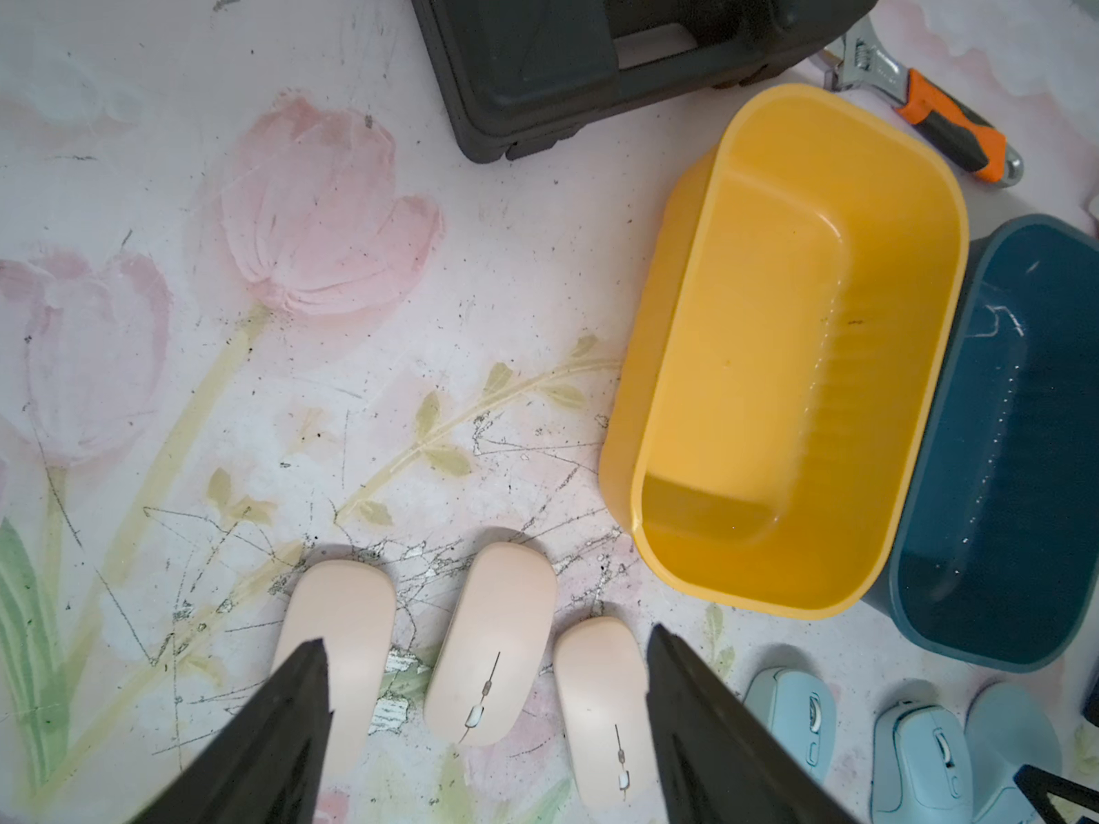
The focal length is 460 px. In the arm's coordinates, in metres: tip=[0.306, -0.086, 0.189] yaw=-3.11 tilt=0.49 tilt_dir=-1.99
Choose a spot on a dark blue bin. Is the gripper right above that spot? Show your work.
Dark blue bin: pixel (990, 573)
Spot straight below the gripper: (422, 490)
Gap right in the image ≈ 0.398 m
Gap up in the image ≈ -0.072 m
Image right, in the arm's axes = (cos(yaw), sin(yaw)) = (cos(-3.11), sin(-3.11)) = (-1.000, -0.032)
Image up, in the arm's axes = (-sin(yaw), cos(yaw)) = (0.032, -1.000)
Move = gap right · image right + gap up · image up = 0.398 · (-1.000, -0.032) + (-0.072) · (0.032, -1.000) = (-0.400, 0.059) m
Goal = tip + move = (0.306, -0.086) + (-0.400, 0.059) = (-0.094, -0.027) m
Distance to move = √((-0.400)² + 0.059²) = 0.404 m
Lined up (within 0.02 m)? 0.404 ≥ 0.02, so no
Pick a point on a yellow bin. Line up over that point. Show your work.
Yellow bin: pixel (787, 343)
Spot straight below the gripper: (422, 490)
Gap right in the image ≈ 0.238 m
Gap up in the image ≈ 0.081 m
Image right, in the arm's axes = (cos(yaw), sin(yaw)) = (cos(-3.11), sin(-3.11)) = (-1.000, -0.032)
Image up, in the arm's axes = (-sin(yaw), cos(yaw)) = (0.032, -1.000)
Move = gap right · image right + gap up · image up = 0.238 · (-1.000, -0.032) + 0.081 · (0.032, -1.000) = (-0.235, -0.089) m
Goal = tip + move = (0.306, -0.086) + (-0.235, -0.089) = (0.071, -0.175) m
Distance to move = √((-0.235)² + (-0.089)²) = 0.251 m
Lined up already (within 0.02 m)? 0.251 ≥ 0.02, so no
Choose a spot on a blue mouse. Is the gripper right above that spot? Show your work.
Blue mouse: pixel (921, 751)
Spot straight below the gripper: (422, 490)
Gap right in the image ≈ 0.343 m
Gap up in the image ≈ -0.187 m
Image right, in the arm's axes = (cos(yaw), sin(yaw)) = (cos(-3.11), sin(-3.11)) = (-1.000, -0.032)
Image up, in the arm's axes = (-sin(yaw), cos(yaw)) = (0.032, -1.000)
Move = gap right · image right + gap up · image up = 0.343 · (-1.000, -0.032) + (-0.187) · (0.032, -1.000) = (-0.349, 0.176) m
Goal = tip + move = (0.306, -0.086) + (-0.349, 0.176) = (-0.043, 0.090) m
Distance to move = √((-0.349)² + 0.176²) = 0.391 m
Lined up (within 0.02 m)? 0.391 ≥ 0.02, so no
